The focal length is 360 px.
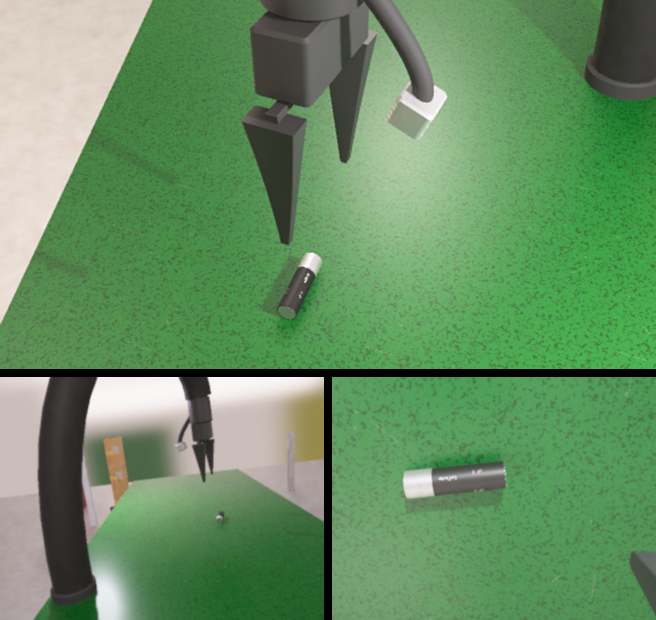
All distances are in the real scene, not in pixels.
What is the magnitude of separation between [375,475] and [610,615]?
0.224 meters

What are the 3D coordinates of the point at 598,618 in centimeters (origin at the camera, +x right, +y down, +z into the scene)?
(8.7, 10.0, 31.5)

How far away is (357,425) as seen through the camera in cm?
22.3

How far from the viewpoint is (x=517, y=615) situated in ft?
1.012

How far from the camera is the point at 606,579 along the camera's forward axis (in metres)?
0.296

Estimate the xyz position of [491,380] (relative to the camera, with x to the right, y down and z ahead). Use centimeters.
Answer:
(-0.2, -7.2, 21.6)

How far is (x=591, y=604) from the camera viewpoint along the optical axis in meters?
0.307

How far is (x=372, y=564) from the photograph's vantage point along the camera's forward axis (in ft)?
0.899

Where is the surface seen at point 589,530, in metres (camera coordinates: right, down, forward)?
(0.070, 0.023, 0.272)

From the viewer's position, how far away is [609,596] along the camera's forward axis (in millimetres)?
305

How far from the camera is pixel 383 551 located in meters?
0.269

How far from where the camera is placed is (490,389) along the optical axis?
0.218 m

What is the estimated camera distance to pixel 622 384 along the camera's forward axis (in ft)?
0.732
